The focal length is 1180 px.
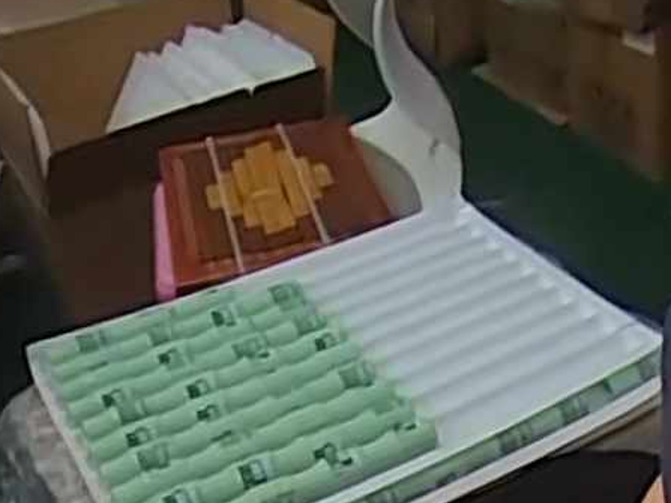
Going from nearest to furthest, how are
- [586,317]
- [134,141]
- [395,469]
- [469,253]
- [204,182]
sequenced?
1. [395,469]
2. [586,317]
3. [469,253]
4. [204,182]
5. [134,141]

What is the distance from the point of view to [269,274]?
113.0cm

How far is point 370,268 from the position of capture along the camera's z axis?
44.07 inches

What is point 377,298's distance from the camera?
1075mm

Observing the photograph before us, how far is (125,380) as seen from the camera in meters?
0.982

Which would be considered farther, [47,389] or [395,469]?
[47,389]

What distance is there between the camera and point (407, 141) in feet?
4.846

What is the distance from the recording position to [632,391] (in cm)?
93.6

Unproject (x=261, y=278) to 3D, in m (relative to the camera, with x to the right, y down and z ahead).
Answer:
(-0.069, 0.025, 1.119)

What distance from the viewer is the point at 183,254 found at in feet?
4.267

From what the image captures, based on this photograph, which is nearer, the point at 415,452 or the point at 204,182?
the point at 415,452

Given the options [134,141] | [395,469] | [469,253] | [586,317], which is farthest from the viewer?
[134,141]

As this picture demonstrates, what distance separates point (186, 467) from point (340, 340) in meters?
0.193

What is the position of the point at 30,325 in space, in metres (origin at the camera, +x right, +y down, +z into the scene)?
(-0.591, 0.143, 2.336)

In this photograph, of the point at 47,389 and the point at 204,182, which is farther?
the point at 204,182

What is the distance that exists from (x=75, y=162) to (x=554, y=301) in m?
0.856

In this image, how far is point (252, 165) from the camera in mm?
1459

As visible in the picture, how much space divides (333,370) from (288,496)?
5.81 inches

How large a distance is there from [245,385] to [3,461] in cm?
24.8

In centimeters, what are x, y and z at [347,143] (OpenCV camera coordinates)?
(1.6, -14.1, 153.5)

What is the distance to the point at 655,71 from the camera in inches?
87.88

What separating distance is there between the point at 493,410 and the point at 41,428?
0.403 meters

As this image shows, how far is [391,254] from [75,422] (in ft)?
1.122
